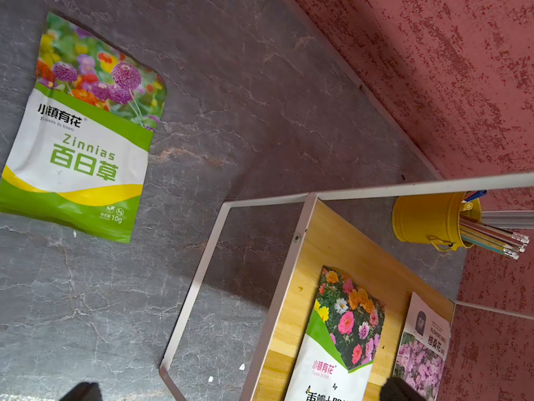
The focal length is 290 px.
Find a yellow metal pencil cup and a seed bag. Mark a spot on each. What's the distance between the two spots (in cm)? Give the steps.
Yellow metal pencil cup: at (426, 215), depth ≈ 52.6 cm
Seed bag: at (76, 163), depth ≈ 28.1 cm
Offset across the image ≈ 49.5 cm
Depth offset = 52.6 - 28.1 = 24.5 cm
Distance = sqrt(offset across the image^2 + depth offset^2) = sqrt(49.5^2 + 24.5^2) = 55.2 cm
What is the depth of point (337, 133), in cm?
48.5
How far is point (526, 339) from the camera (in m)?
0.66
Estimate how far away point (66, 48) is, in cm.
27.4
